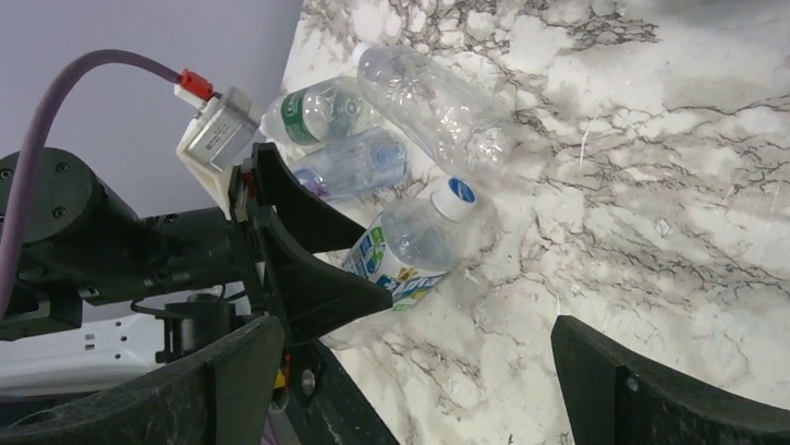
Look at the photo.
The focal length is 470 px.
On the horizontal interval spanning the centers of the labelled bottle @ (x=325, y=113) and the white cap @ (x=453, y=201), which end, right or left, is the white cap @ (x=453, y=201) at?
=> right
Consider two statements: the white cap @ (x=453, y=201) is to the right of the labelled bottle @ (x=325, y=113), and the white cap @ (x=453, y=201) is to the left of the labelled bottle @ (x=325, y=113). Which statement holds, the second claim or the first claim?
=> the first claim
Sweeping upward from the bottom border of the picture, would the white cap @ (x=453, y=201) be reached after the labelled bottle @ (x=325, y=113)?
=> no
